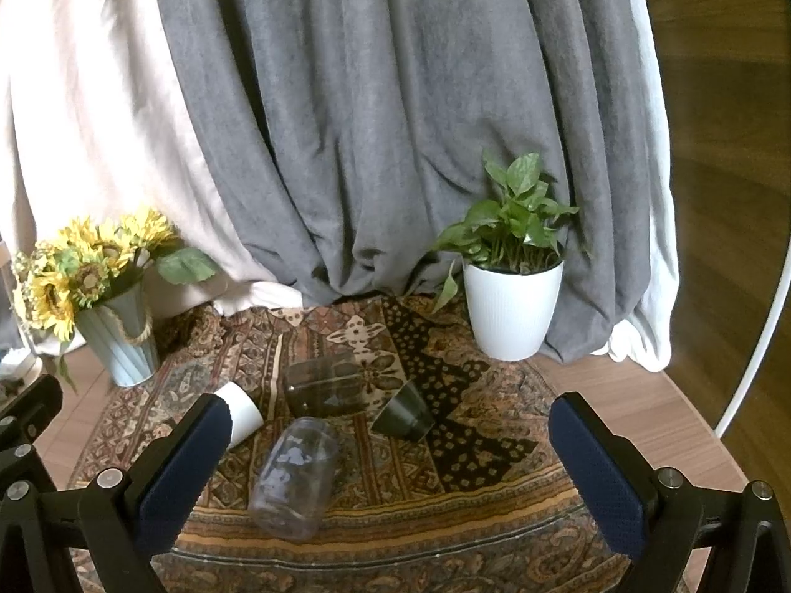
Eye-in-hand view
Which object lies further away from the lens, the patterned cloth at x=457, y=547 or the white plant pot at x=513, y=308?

the white plant pot

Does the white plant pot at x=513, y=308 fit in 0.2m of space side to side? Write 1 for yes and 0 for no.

1

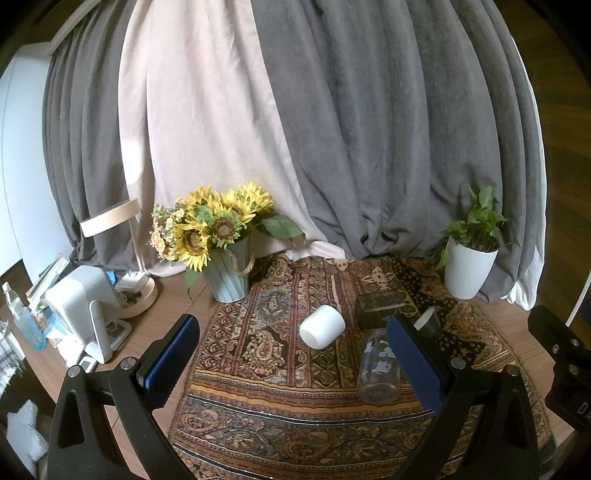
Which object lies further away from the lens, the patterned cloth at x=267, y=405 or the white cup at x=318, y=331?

the white cup

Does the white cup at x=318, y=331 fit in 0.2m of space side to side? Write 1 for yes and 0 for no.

1

